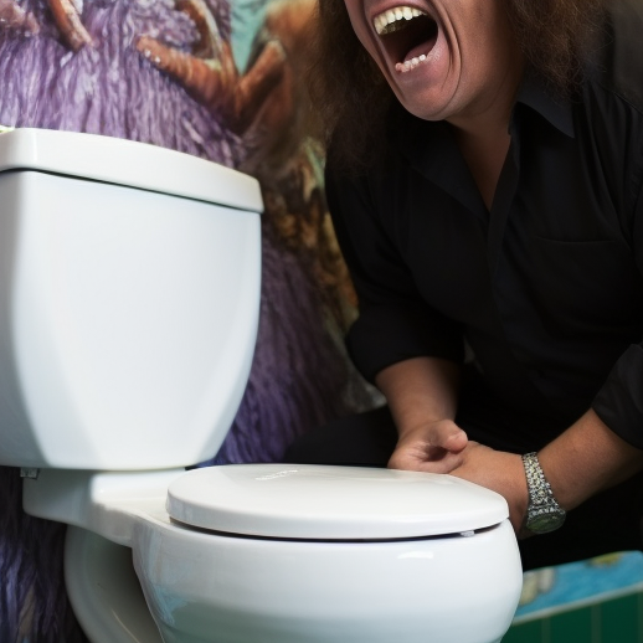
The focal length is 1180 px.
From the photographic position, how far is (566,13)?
1.31 meters

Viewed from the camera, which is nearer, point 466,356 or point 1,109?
point 1,109

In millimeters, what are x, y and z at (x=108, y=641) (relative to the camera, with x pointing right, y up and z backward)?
(-233, -353, -1356)

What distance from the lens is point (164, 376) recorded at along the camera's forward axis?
1330 mm

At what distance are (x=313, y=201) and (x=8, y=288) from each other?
1.96 feet

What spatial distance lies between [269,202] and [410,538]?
2.53 ft

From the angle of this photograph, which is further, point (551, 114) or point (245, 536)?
point (551, 114)

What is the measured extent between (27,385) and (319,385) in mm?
565

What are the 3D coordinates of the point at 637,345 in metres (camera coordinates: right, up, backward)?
(0.33, -0.03, -1.21)

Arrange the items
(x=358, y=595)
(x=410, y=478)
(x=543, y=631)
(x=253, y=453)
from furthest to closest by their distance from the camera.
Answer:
(x=543, y=631), (x=253, y=453), (x=410, y=478), (x=358, y=595)

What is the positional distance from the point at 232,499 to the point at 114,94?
2.10 feet

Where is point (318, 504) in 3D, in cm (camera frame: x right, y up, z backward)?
(0, -15, -99)

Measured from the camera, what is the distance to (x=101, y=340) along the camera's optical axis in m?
1.26

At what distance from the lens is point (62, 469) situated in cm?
131

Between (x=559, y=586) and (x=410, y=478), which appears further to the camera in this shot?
(x=559, y=586)

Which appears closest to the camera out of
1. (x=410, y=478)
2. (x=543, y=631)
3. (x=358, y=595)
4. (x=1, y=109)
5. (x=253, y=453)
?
(x=358, y=595)

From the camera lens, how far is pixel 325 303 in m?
1.71

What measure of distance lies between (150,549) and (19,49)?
2.02ft

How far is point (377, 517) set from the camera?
37.5 inches

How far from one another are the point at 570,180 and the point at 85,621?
28.8 inches

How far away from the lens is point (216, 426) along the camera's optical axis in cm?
140

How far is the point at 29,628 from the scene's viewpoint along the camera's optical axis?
140cm

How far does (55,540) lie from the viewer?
4.68ft
